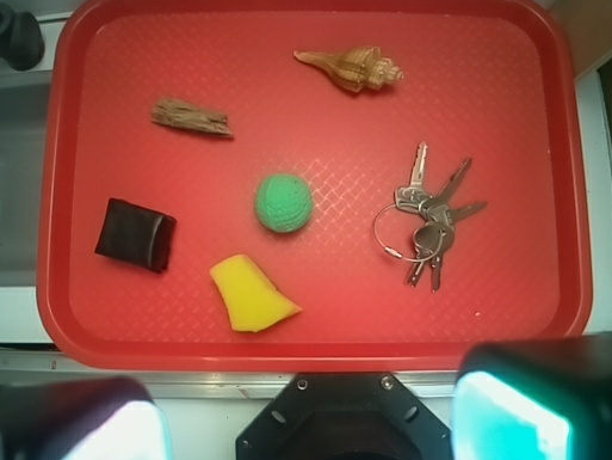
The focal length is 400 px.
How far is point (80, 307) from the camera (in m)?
0.284
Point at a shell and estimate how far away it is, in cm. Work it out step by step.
Pixel: (357, 68)
Edges: (347, 50), (349, 90)
Span in the image = sqrt((349 - 347)^2 + (90 - 50)^2) = 40 px
True span ≈ 3.1 cm
Depth = focal length * true span / span in the image = 400 * 3.1 / 40 = 31.0 cm
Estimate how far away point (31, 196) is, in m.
0.300
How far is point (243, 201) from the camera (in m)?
0.291
